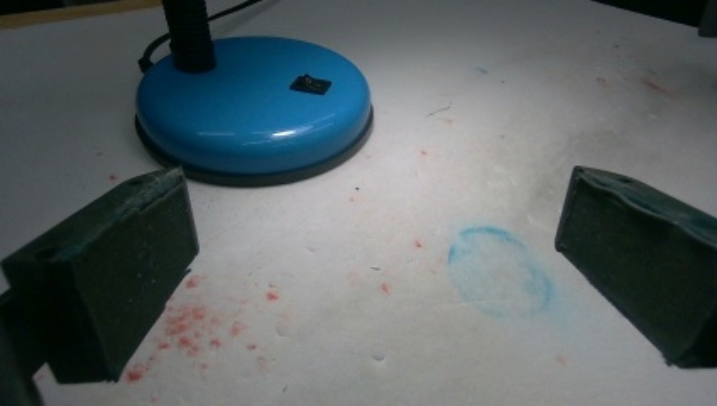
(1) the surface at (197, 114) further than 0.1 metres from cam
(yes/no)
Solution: Yes
